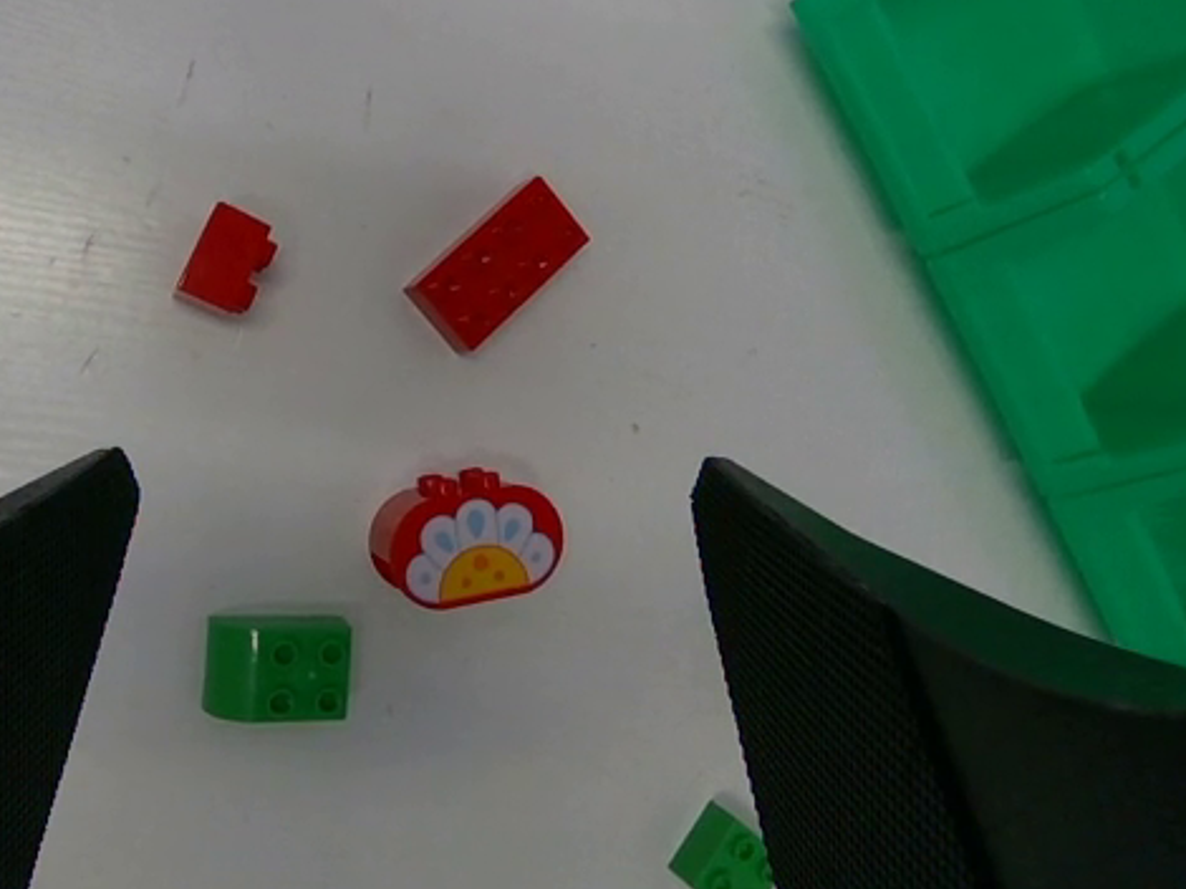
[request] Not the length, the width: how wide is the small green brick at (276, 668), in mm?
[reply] 34 mm.
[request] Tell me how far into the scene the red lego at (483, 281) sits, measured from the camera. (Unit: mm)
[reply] 353 mm.
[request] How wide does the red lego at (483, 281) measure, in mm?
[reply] 32 mm.
